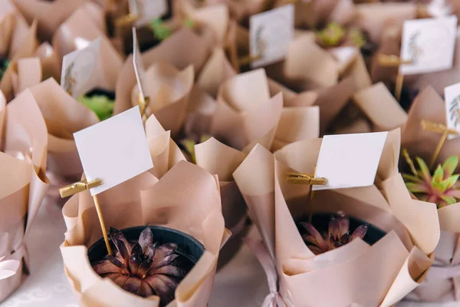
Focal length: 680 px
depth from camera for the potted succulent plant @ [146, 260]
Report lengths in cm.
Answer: 38.5 cm
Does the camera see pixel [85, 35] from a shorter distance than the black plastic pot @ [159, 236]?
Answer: Nope
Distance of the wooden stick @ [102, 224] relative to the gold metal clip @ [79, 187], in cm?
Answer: 2.7 cm
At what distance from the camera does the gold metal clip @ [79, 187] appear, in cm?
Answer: 37.7 cm
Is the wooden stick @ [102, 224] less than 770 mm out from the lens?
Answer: Yep
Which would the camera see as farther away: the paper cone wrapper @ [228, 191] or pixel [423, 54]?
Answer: Pixel [423, 54]
